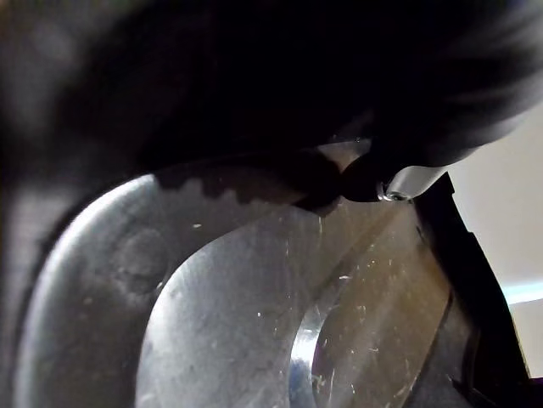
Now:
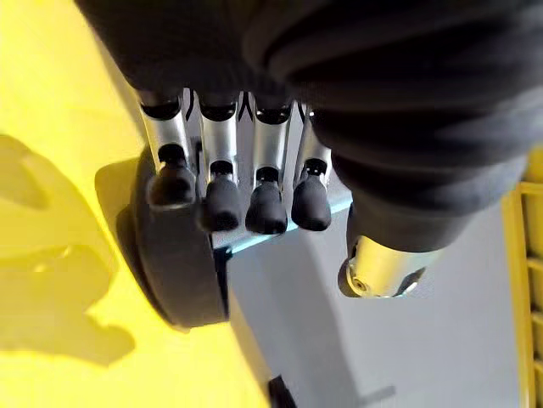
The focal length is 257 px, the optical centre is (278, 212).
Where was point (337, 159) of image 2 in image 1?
on the gripper
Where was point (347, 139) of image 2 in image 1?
on the gripper
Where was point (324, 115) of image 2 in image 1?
on the gripper
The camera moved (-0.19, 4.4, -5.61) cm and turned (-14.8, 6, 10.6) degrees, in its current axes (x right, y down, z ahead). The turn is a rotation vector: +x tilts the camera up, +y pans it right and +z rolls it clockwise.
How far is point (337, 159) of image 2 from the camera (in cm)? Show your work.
Same point in image 1: it moves with the camera, so can't triangulate
Depth by eye ≈ 8.6 cm
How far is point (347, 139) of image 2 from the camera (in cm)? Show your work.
Same point in image 1: it moves with the camera, so can't triangulate
Depth by eye ≈ 6.8 cm
